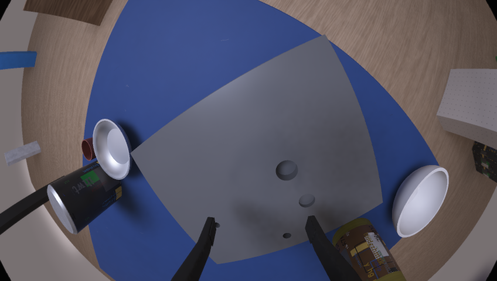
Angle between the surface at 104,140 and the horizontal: 37°
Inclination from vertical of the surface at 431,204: 19°
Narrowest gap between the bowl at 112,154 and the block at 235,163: 15mm
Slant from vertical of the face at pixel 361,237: 0°
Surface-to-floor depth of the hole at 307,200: 5mm
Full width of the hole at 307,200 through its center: 15mm
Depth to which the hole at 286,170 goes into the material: 11mm
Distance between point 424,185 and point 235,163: 269mm
